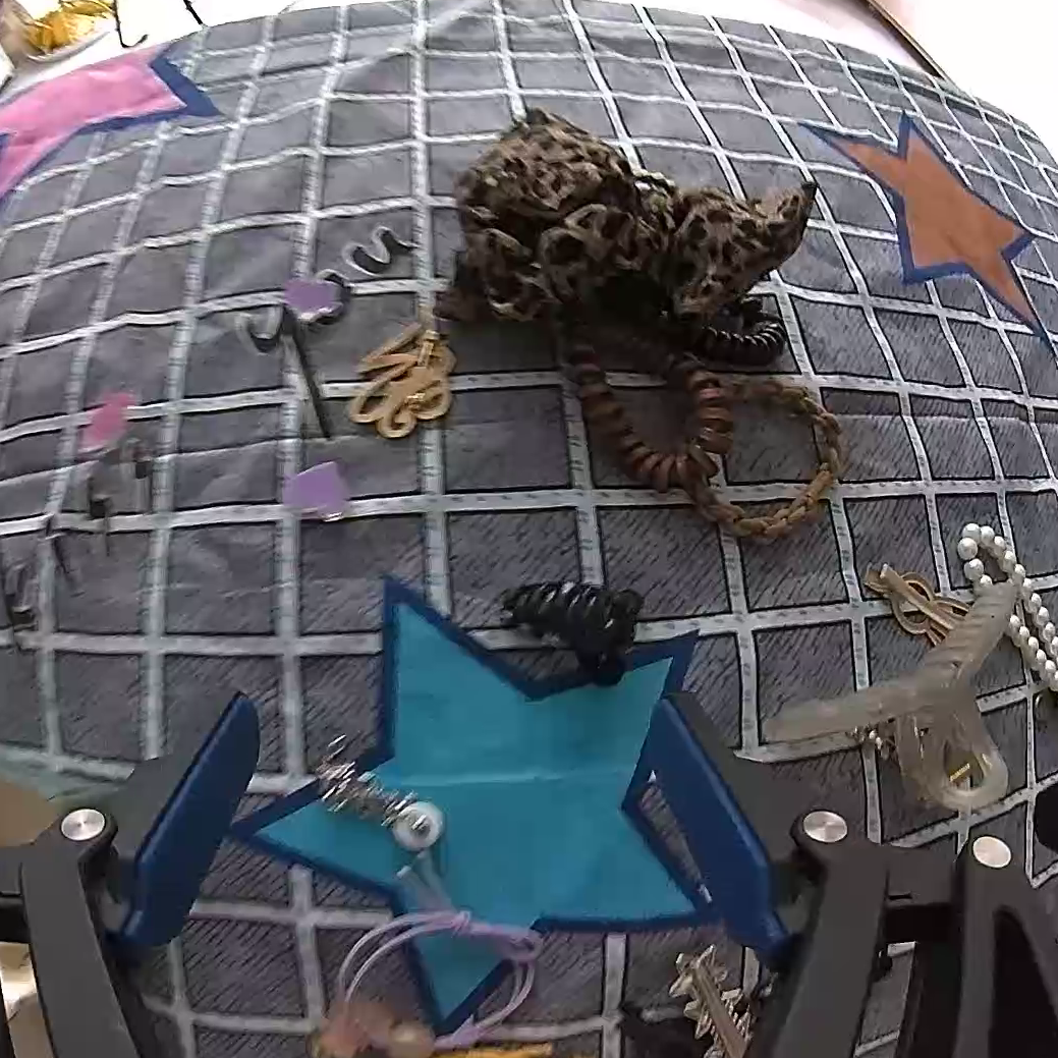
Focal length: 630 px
Input: Looking at the gold clip, how wide is it? I need it in m. Just the number.
Output: 0.038
Input: Is the small silver charm or the gold clip the nearer one?
Output: small silver charm
Input: From where this photo was taken, how far away is the leopard scrunchie? I need it in m. Just the number.
Output: 0.161
Input: Say the depth of the grey checked cloth. I need it in m. Just the number.
Output: 0.180
